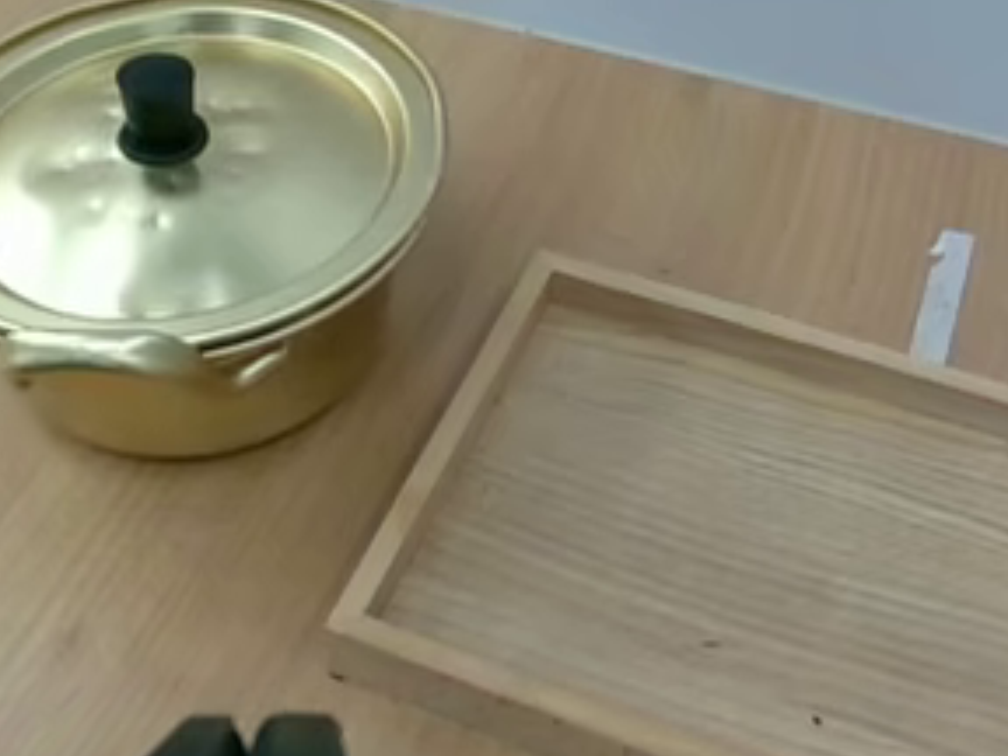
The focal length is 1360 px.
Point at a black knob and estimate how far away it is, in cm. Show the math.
Location: (162, 131)
Endpoints: (159, 53), (165, 161)
Span in the image = √((165 - 159)² + (161 - 53)²) = 108 px
True span ≈ 3.1 cm
Distance = focal length · true span / span in the image = 1360 · 3.1 / 108 = 39.0 cm
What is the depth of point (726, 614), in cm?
37.9
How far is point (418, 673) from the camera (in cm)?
35.7
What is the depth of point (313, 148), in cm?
41.3
